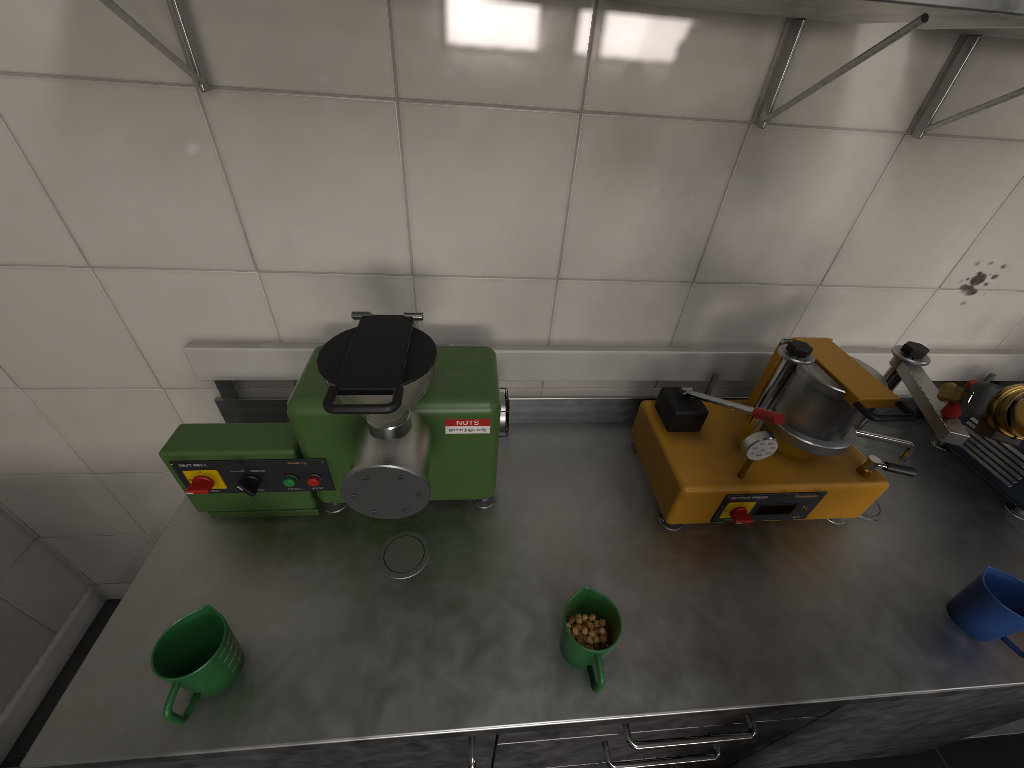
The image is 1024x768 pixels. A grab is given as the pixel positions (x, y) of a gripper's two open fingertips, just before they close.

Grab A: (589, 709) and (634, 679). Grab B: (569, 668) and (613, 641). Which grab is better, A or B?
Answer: B

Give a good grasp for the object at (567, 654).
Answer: [[580, 686], [619, 645]]

